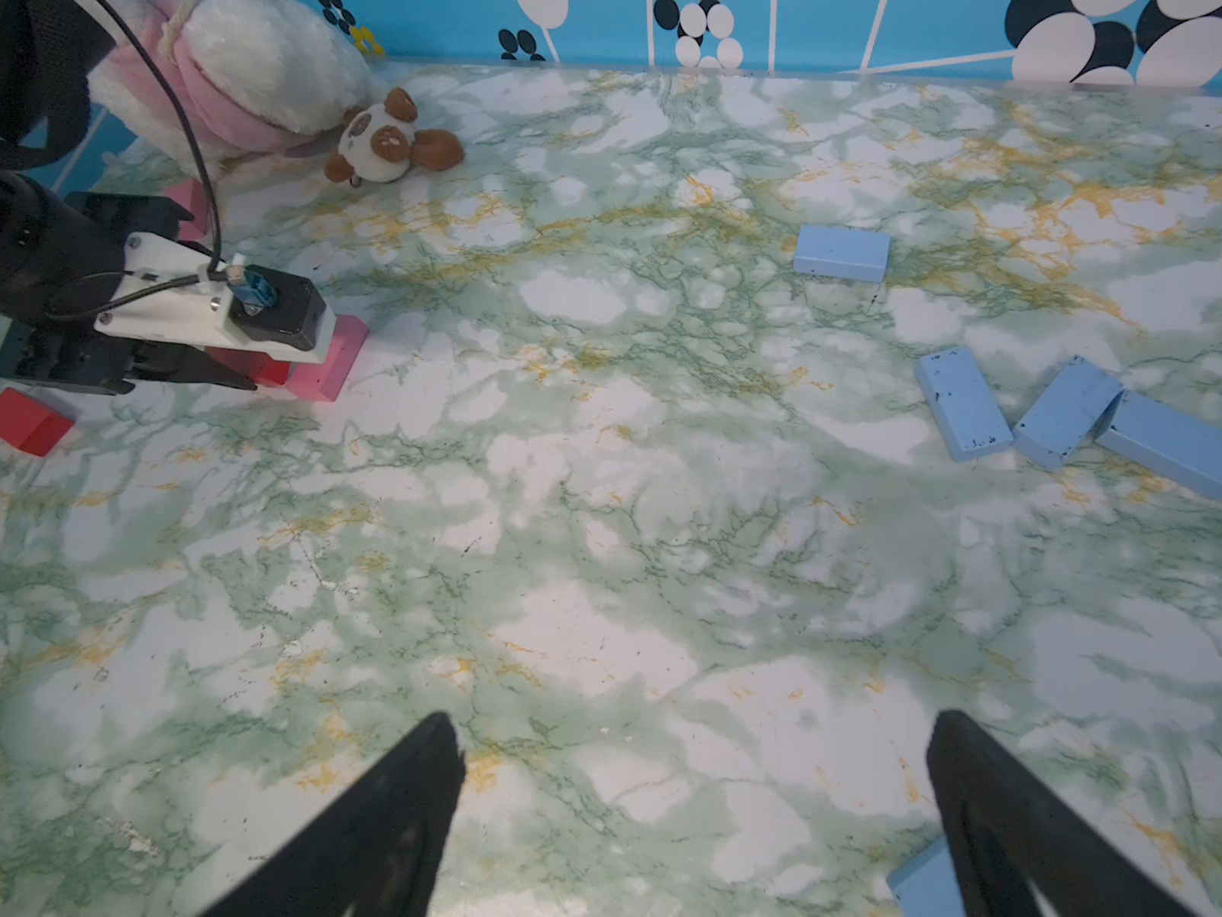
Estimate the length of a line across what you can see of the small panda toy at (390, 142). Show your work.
True size ≈ 6.2 cm
Edges: (382, 102), (397, 177)
Size in pixels = √((397 − 382)² + (177 − 102)²) = 76 px
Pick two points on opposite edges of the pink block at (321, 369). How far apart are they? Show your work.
True size ≈ 6.4 cm
Edges: (307, 399), (348, 316)
Size in pixels = √((348 − 307)² + (399 − 316)²) = 93 px
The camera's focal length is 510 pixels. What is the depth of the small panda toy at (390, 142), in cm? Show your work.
Distance from the camera = focal length × true size / size in pixels = 510 × 6.2 / 76 = 41.6 cm
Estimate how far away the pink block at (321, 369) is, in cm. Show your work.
Distance from the camera = focal length × true size / size in pixels = 510 × 6.4 / 93 = 35.1 cm
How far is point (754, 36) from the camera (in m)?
0.468
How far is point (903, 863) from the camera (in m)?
0.222
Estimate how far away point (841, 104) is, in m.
0.425
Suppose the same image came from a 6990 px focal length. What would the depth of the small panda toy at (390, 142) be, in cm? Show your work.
Distance from the camera = focal length × true size / size in pixels = 6990 × 6.2 / 76 = 570.2 cm
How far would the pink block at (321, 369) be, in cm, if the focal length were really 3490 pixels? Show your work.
Distance from the camera = focal length × true size / size in pixels = 3490 × 6.4 / 93 = 240.2 cm
